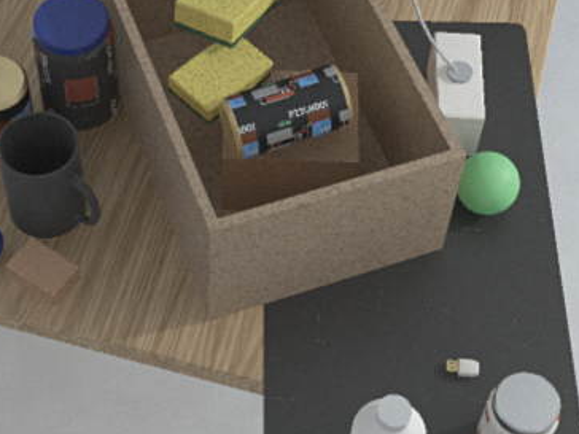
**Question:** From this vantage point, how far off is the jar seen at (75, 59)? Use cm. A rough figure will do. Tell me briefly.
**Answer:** Depth: 144 centimetres.

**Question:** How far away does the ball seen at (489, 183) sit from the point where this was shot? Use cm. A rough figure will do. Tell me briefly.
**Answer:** Depth: 147 centimetres.

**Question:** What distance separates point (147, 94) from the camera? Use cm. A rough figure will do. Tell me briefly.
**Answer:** Looks like 140 centimetres.

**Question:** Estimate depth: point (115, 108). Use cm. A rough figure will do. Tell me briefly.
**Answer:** Its depth is about 156 centimetres.

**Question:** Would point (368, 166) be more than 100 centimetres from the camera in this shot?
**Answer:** Yes

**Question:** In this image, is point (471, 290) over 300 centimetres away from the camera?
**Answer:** No

